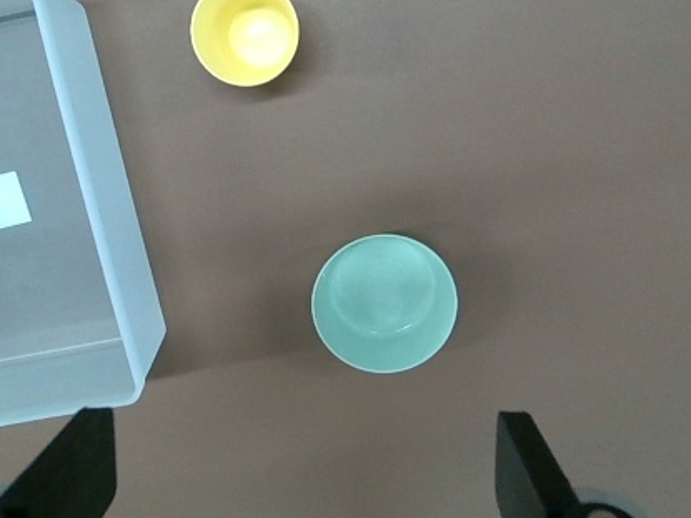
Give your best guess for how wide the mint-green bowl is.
approximately 4.8 in
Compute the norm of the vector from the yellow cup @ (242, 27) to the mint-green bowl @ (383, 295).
approximately 10.3 in
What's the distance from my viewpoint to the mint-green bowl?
approximately 22.8 in
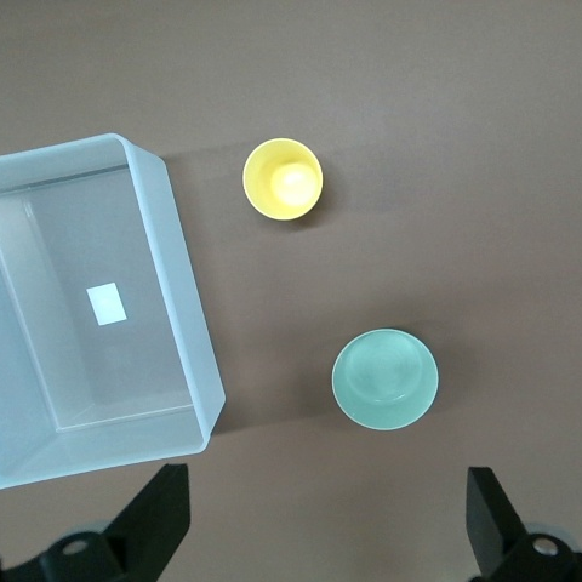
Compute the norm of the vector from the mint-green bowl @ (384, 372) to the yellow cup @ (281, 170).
approximately 10.5 in
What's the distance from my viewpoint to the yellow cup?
approximately 20.6 in
